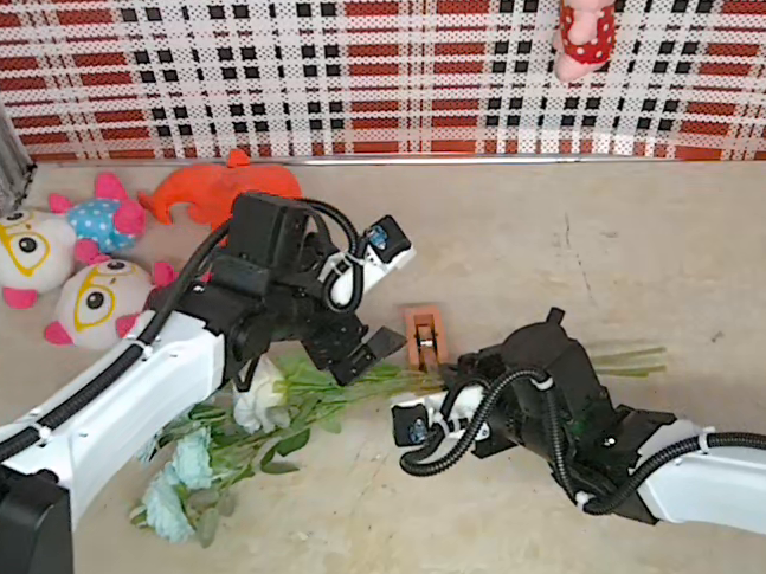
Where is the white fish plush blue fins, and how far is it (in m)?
(24, 252), 1.046 m
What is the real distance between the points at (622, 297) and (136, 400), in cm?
71.5
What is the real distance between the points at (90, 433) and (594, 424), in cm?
39.3
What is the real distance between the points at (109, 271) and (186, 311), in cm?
44.2
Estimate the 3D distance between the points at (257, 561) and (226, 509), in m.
0.063
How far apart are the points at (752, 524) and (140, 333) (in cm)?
43.1
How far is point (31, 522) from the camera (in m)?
0.443
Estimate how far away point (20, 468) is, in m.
0.474
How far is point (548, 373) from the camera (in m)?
0.675
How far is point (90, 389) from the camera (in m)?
0.524
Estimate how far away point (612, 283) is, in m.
1.106
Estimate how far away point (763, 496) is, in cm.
54.8
